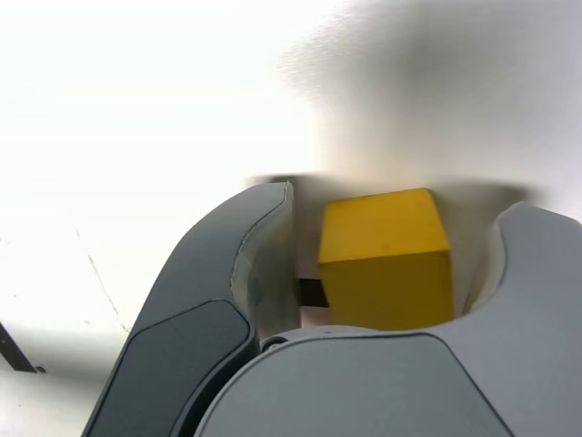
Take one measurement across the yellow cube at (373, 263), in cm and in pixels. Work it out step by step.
Physical size ≈ 3.9 cm
Edge pixels: (320, 271), (449, 254)
Size in pixels = sqrt((449 - 320)^2 + (271 - 254)^2) = 130 px
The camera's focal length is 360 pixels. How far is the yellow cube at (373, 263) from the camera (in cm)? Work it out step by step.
Distance = focal length * physical size / size in pixels = 360 * 3.9 / 130 = 10.8 cm
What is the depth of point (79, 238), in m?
0.18
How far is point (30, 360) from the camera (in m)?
0.25
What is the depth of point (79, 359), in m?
0.24
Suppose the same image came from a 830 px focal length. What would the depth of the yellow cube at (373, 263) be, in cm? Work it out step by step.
Distance = focal length * physical size / size in pixels = 830 * 3.9 / 130 = 24.9 cm
